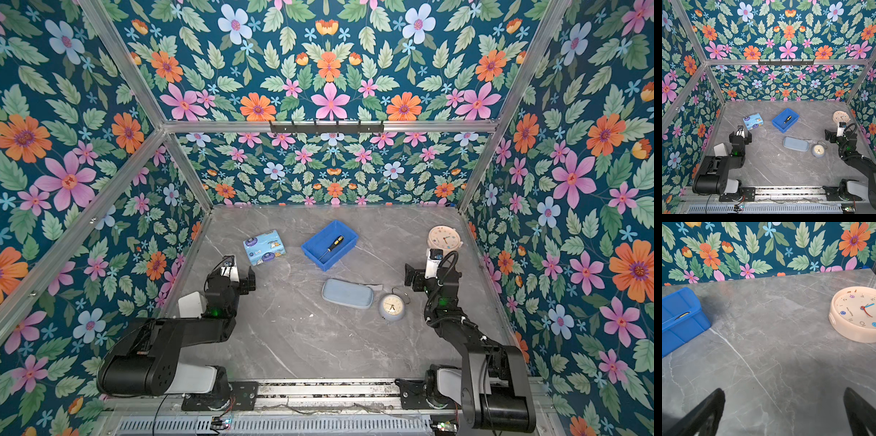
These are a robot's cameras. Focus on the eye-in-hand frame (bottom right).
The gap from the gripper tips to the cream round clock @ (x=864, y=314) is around 9 inches.
